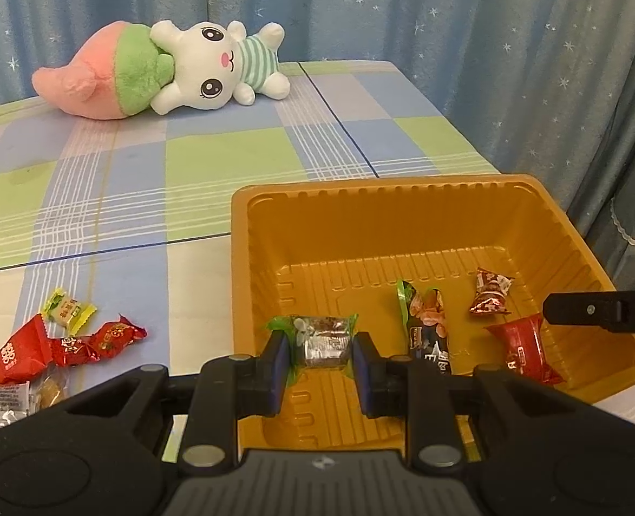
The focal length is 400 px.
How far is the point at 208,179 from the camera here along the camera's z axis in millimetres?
411

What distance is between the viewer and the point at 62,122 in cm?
49.4

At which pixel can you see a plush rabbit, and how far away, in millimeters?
(159, 67), 450 millimeters

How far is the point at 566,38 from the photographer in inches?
32.55

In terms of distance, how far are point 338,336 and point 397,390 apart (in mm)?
53

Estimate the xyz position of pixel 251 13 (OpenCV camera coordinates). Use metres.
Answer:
(-0.125, -0.457, 0.652)

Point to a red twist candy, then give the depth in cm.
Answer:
[103, 340], 25.4 cm

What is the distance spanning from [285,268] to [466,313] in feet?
0.505

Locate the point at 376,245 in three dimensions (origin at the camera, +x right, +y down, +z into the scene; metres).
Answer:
(0.050, -0.011, 0.341)

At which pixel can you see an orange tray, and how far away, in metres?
[387, 202], 0.320 metres

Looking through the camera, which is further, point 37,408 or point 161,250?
point 161,250

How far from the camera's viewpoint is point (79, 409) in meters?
0.073

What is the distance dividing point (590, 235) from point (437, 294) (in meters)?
1.241

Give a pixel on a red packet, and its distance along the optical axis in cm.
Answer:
(16, 351), 22.8 cm

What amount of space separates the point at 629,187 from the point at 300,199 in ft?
4.010

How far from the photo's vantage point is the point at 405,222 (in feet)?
1.091

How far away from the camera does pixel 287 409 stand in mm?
243

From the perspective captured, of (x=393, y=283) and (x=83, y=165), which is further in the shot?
(x=83, y=165)

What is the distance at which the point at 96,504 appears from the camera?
4.6 cm

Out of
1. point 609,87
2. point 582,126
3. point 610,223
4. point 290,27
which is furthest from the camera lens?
point 610,223

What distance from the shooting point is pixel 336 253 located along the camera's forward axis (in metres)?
0.338
